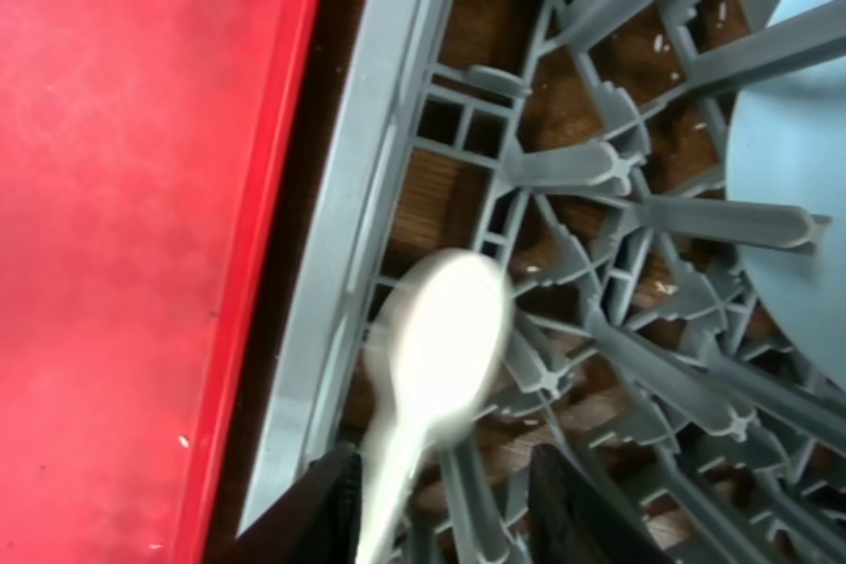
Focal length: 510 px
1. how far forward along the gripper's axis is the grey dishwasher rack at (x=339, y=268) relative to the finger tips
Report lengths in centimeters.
2.7cm
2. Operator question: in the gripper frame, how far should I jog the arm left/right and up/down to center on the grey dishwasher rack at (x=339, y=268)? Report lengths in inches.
0.9in left; 1.1in up
